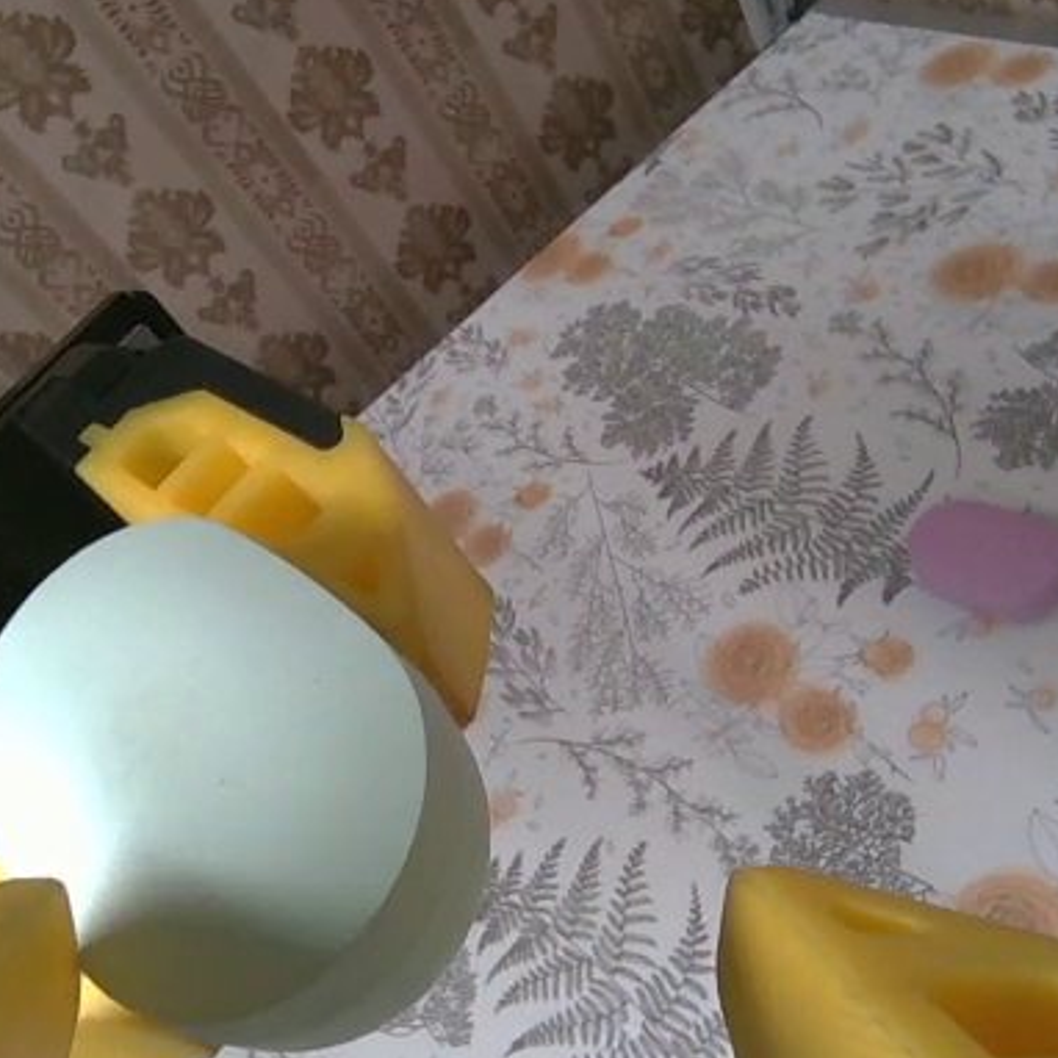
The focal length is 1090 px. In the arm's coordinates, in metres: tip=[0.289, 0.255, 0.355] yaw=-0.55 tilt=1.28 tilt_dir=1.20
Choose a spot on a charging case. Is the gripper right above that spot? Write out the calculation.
Charging case: pixel (225, 793)
Spot straight below the gripper: (401, 923)
Offset right in the picture ≈ -0.010 m
Offset up in the picture ≈ 0.009 m
Picture right, in the arm's axes = (cos(yaw), sin(yaw)) = (cos(-0.55), sin(-0.55)) = (0.853, -0.523)
Picture up, in the arm's axes = (-sin(yaw), cos(yaw)) = (0.523, 0.853)
Move = offset right × picture right + offset up × picture up = -0.010 × (0.853, -0.523) + 0.009 × (0.523, 0.853) = (-0.004, 0.013) m
Target = tip + move = (0.289, 0.255) + (-0.004, 0.013) = (0.285, 0.268) m
Length of the move = √((-0.004)² + 0.013²) = 0.014 m
Lined up (within 0.02 m)? 0.014 < 0.02, so yes
